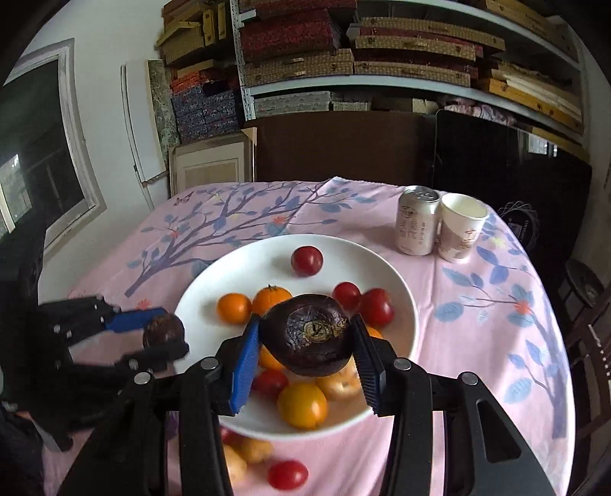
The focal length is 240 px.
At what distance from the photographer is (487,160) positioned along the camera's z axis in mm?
705

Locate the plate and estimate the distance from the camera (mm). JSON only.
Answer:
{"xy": [382, 263], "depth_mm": 272}

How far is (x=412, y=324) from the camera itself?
0.202 m

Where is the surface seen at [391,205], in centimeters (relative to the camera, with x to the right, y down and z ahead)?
(16.9, -10.9, 43.9)

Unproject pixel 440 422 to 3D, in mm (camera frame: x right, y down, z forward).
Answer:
(116, 142, 144)

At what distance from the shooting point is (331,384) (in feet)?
0.533

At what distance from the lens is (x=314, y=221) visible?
420mm

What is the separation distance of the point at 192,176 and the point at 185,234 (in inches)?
40.66

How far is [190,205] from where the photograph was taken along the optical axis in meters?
0.556

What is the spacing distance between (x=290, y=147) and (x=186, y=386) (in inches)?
46.64

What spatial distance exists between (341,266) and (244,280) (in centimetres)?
12.9

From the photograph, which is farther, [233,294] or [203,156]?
[203,156]

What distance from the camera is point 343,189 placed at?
51.2 centimetres

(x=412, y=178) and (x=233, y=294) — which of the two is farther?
(x=412, y=178)

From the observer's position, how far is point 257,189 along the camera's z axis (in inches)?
21.82

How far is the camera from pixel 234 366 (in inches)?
3.07

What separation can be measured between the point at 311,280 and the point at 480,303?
22.2cm

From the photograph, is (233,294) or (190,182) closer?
(233,294)
